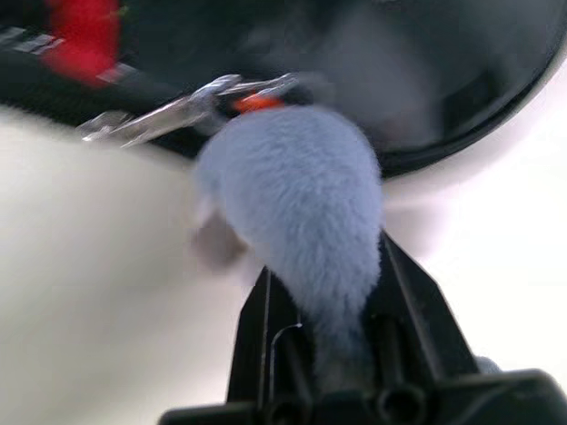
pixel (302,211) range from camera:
6.3 centimeters
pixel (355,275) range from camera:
6.2 centimeters
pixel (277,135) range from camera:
7.0 centimeters
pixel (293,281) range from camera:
6.3 centimeters
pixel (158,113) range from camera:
9.5 centimeters
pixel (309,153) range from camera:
6.7 centimeters
